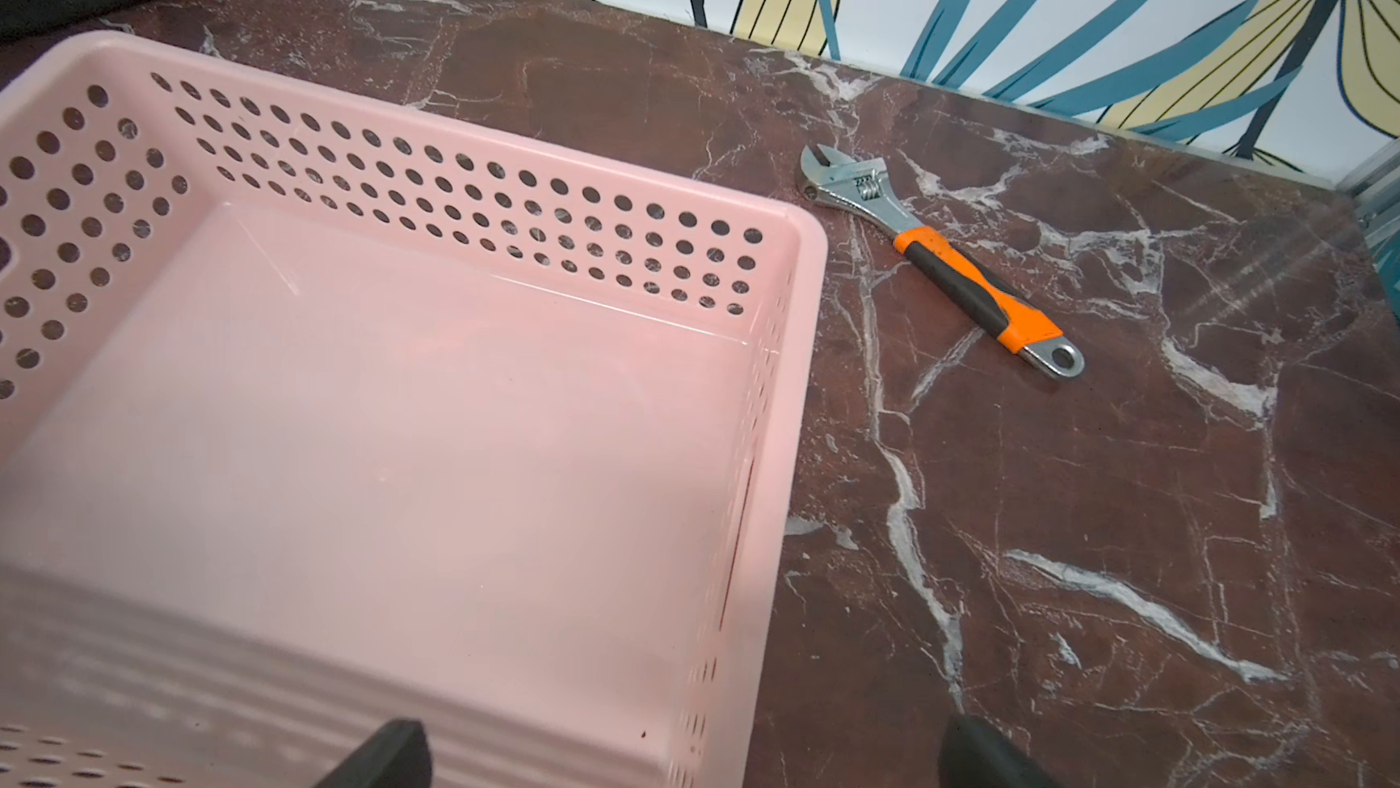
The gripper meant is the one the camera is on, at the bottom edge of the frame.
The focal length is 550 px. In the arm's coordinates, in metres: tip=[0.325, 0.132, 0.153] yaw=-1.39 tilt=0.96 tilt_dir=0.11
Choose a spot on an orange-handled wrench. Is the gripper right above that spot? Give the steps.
Orange-handled wrench: pixel (945, 270)
Where the gripper would land: (653, 748)
Error right in the picture ≈ 0.162 m
Error up in the picture ≈ 0.230 m
Picture right, in the arm's axes = (cos(yaw), sin(yaw)) = (cos(-1.39), sin(-1.39)) = (0.180, -0.984)
Picture up, in the arm's axes = (-sin(yaw), cos(yaw)) = (0.984, 0.180)
Move = error right * picture right + error up * picture up = 0.162 * (0.180, -0.984) + 0.230 * (0.984, 0.180) = (0.255, -0.118) m
Target = tip + move = (0.325, 0.132) + (0.255, -0.118) = (0.580, 0.014) m
Distance to move = sqrt(0.255^2 + (-0.118)^2) = 0.281 m
Lined up (within 0.02 m)? 0.281 >= 0.02, so no
